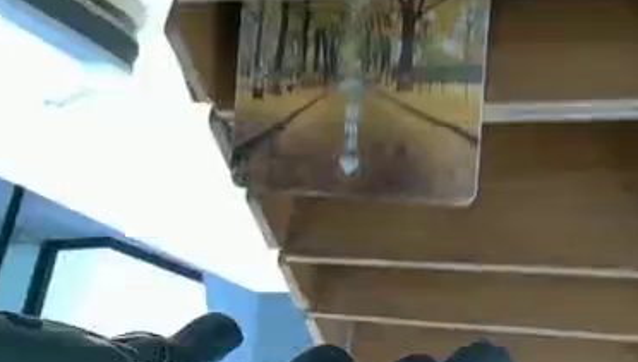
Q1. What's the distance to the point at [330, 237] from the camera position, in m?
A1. 0.202 m

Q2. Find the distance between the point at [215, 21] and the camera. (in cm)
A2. 16.6 cm

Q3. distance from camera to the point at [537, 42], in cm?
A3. 15.3 cm

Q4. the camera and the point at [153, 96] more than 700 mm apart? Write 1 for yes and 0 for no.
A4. 0

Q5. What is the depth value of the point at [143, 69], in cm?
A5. 35.4 cm

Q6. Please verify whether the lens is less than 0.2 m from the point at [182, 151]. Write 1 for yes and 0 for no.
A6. 0

